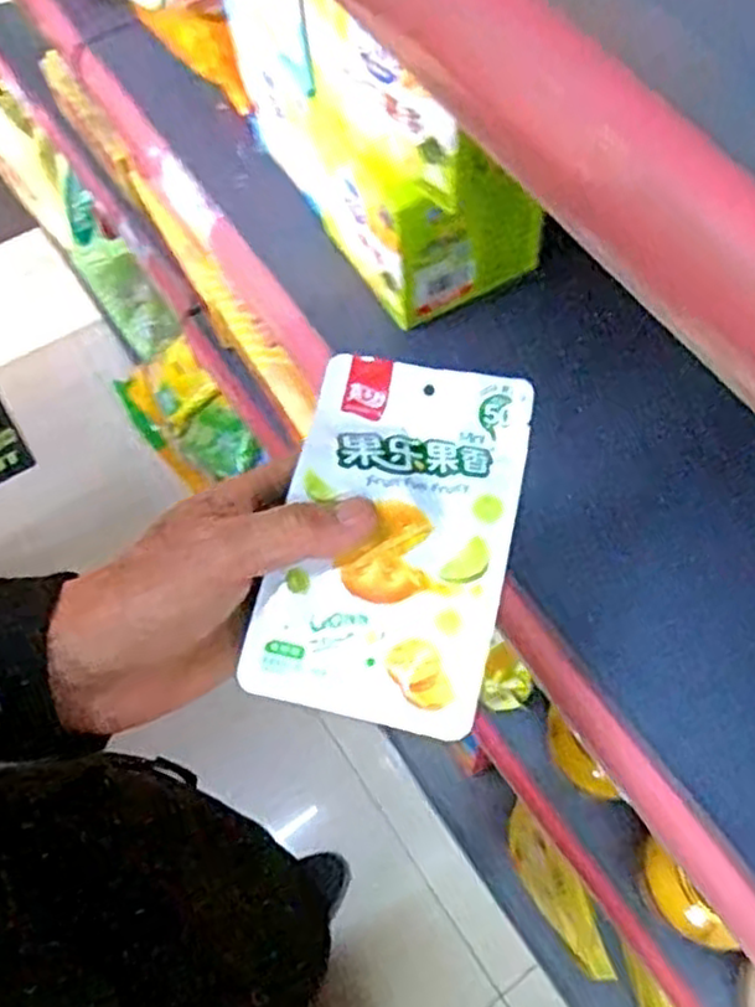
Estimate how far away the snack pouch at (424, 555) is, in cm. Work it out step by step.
Edges: (434, 367), (347, 718)
Real span ~ 15.2 cm
Span in pixels = sqrt((434 - 347)**2 + (718 - 367)**2) = 362 px
Focal length ~ 850 px
Depth = focal length * real span / span in pixels = 850 * 15.2 / 362 = 35.7 cm
